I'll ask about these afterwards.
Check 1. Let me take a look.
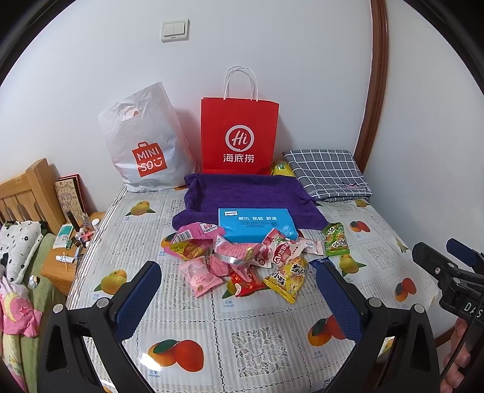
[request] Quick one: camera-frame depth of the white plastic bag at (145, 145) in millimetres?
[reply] 446
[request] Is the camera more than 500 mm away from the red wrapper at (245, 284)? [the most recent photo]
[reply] no
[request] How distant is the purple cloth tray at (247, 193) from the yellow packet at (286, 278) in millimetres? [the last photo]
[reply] 316
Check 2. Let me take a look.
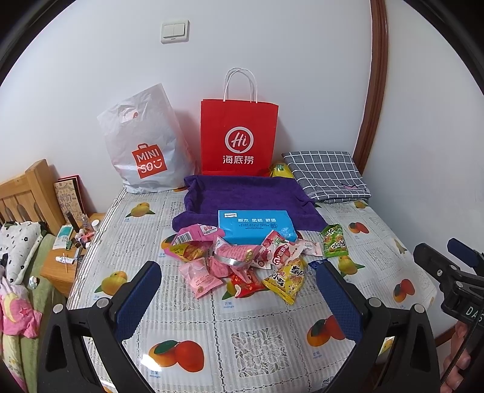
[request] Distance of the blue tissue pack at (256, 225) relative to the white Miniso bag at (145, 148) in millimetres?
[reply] 365
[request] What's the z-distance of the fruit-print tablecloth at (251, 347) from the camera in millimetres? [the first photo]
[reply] 218
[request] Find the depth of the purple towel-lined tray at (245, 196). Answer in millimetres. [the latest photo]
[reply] 550
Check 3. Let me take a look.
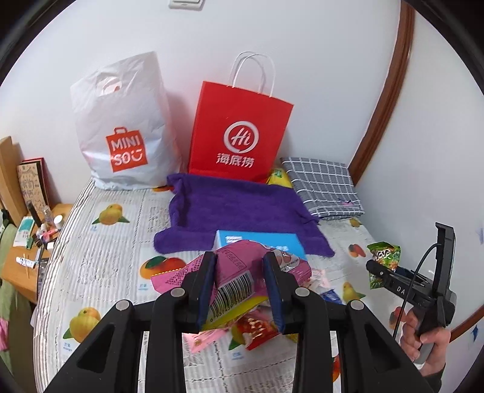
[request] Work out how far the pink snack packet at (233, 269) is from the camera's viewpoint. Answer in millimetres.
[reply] 108
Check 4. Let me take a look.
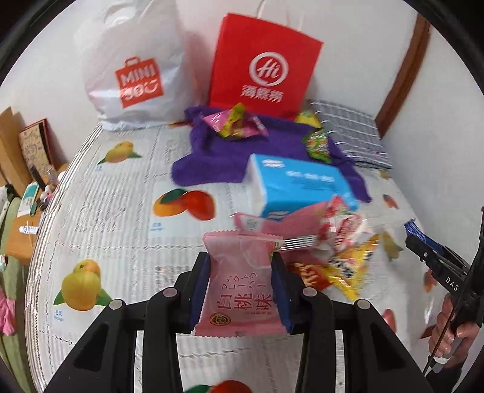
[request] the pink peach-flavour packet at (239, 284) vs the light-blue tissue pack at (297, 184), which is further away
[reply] light-blue tissue pack
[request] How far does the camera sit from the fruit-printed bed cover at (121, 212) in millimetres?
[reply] 208
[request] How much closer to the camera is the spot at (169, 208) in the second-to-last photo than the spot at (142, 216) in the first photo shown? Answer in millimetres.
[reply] 96
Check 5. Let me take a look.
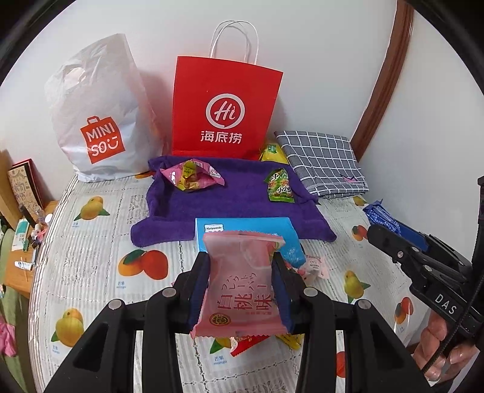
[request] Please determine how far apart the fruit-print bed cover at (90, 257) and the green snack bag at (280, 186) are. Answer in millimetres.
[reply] 400
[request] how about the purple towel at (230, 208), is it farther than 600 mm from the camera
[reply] no
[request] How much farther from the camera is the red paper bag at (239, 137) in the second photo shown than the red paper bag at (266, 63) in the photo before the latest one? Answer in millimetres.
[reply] 216
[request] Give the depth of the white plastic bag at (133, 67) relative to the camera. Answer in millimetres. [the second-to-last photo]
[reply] 224
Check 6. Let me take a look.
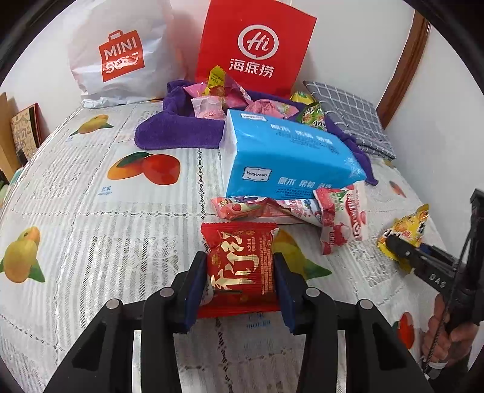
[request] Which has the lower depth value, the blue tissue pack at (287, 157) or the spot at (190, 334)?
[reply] spot at (190, 334)
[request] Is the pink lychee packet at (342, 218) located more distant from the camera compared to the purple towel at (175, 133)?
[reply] no
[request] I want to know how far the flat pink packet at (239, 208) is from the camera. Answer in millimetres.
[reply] 143
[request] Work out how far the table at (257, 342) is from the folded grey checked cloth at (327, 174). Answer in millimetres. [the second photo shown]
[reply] 612
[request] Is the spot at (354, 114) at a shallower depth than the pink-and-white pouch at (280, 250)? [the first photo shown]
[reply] no
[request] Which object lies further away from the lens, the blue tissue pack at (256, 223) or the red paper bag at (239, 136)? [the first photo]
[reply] red paper bag
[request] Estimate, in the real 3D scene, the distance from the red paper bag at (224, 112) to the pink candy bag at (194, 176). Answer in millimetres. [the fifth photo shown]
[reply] 157
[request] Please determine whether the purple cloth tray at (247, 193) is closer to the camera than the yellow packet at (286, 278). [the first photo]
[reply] no
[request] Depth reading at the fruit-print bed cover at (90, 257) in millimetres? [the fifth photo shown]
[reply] 229
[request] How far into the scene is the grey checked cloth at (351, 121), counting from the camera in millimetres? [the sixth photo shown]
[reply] 409
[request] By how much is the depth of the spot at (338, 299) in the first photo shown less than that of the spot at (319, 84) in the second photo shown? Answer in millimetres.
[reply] 451
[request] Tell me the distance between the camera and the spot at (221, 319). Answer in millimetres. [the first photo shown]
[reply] 253
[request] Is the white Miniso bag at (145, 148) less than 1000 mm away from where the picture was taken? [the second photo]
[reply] yes
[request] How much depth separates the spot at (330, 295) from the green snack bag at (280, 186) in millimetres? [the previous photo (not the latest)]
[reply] 129
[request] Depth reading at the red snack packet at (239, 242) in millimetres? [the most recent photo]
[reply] 107
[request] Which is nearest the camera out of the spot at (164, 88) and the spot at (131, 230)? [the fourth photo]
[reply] spot at (131, 230)
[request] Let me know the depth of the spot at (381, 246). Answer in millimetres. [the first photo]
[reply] 397
